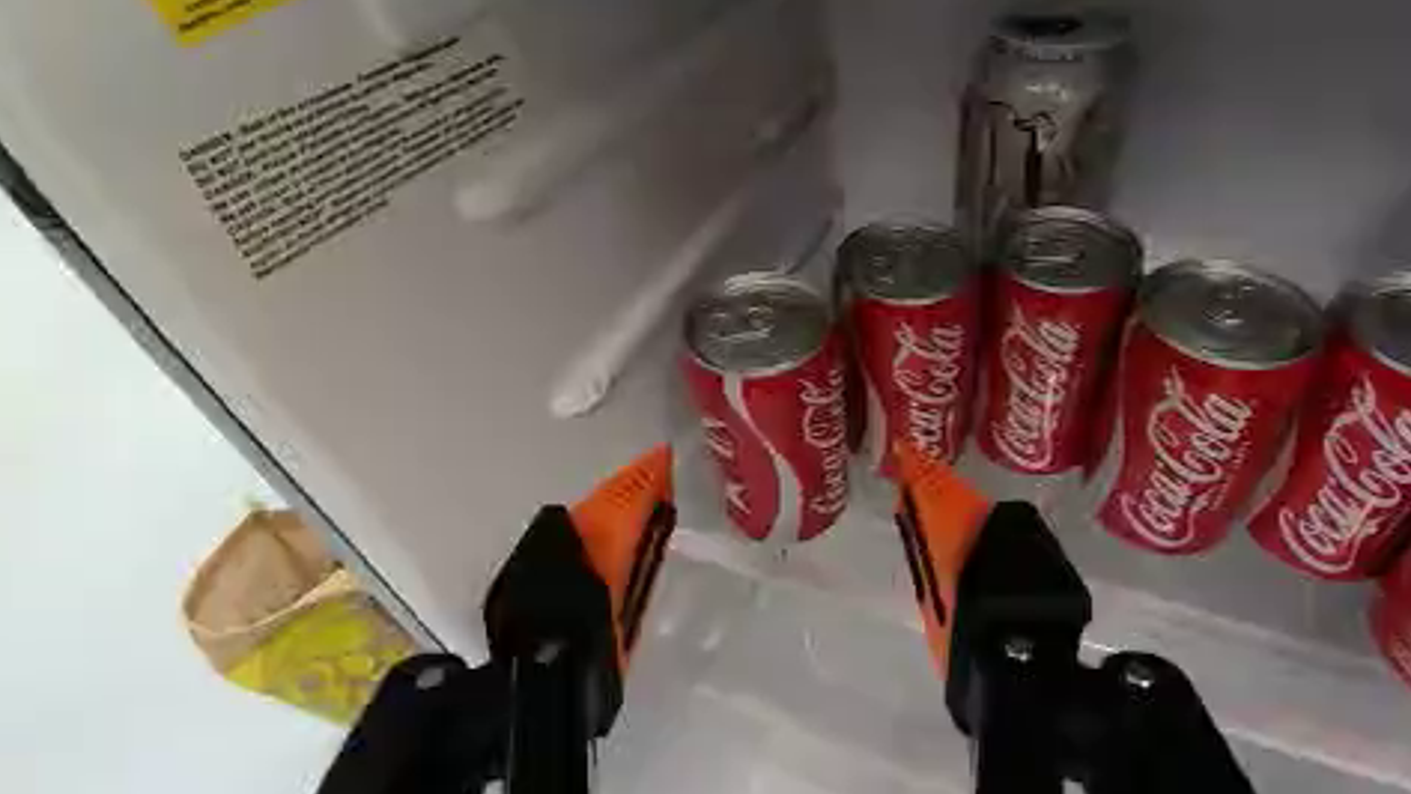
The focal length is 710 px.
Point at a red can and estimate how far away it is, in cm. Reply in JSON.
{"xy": [768, 407], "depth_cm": 24.2}
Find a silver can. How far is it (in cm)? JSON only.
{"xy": [1042, 120], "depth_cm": 28.6}
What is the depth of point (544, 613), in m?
0.12
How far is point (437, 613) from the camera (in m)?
0.23
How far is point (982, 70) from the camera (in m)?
0.30
